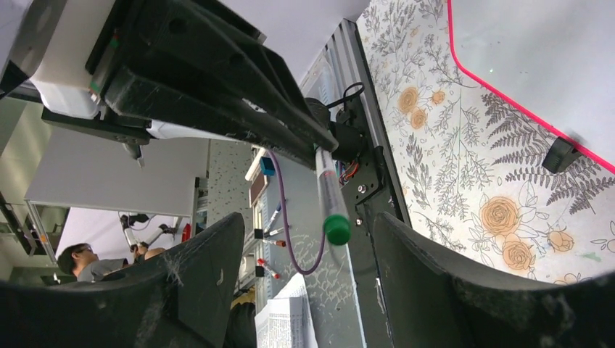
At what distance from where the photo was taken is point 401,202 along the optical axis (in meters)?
0.448

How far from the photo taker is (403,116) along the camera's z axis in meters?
0.465

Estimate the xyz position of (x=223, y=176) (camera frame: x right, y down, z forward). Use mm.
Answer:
(-683, -8, 2471)

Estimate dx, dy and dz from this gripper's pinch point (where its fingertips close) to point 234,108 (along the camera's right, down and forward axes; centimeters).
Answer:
(-4.2, -5.8, 2.9)

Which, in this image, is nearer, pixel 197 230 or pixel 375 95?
pixel 375 95

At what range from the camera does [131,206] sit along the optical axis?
2162mm

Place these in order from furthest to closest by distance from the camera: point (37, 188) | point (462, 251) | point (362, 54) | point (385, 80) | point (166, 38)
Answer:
1. point (37, 188)
2. point (362, 54)
3. point (385, 80)
4. point (462, 251)
5. point (166, 38)

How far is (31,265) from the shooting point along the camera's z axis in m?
3.604

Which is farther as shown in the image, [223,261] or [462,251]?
[462,251]

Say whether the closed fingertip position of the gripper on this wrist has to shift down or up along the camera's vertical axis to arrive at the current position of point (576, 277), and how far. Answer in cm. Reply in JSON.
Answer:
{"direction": "down", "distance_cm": 6.4}

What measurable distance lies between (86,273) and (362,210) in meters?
3.021

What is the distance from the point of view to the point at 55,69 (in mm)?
139

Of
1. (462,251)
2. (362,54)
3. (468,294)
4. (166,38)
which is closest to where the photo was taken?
(468,294)

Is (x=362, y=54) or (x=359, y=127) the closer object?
(x=359, y=127)

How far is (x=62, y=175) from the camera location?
6.760 ft

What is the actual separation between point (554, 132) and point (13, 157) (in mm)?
4569

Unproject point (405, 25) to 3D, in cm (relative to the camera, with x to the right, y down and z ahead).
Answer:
(15.0, -24.1, 49.3)

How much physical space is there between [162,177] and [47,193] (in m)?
0.680

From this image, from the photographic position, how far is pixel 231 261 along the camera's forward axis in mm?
117

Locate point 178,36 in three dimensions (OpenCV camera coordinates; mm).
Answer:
(-58, -62, 138)

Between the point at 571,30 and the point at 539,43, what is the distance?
0.021 meters

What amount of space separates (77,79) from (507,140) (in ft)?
1.184

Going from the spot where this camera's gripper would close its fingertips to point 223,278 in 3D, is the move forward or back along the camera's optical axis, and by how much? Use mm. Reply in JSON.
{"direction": "back", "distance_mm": 42}

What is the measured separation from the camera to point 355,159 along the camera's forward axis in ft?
1.751

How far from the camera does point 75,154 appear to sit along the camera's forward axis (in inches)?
84.24

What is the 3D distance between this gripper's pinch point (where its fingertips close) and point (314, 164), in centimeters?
5.8

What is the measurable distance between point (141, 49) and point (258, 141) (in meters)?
0.074
